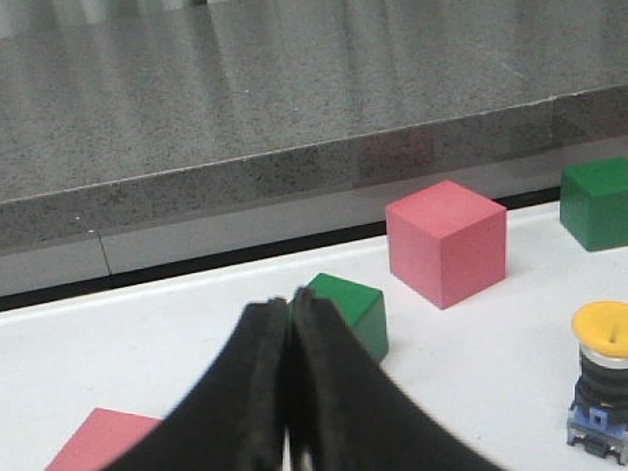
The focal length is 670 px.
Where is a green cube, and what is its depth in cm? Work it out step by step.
Pixel: (606, 195)
Edges: (602, 160), (614, 246)
Apparent size = √((614 − 602)² + (246 − 160)²) = 87 px
True size ≈ 6.7 cm
Distance from the camera = focal length × true size ÷ apparent size = 670 × 6.7 ÷ 87 = 51.6 cm
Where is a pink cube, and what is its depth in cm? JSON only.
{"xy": [445, 230], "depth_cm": 45.3}
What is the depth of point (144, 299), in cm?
53.8
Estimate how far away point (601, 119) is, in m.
0.540
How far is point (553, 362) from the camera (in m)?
0.413
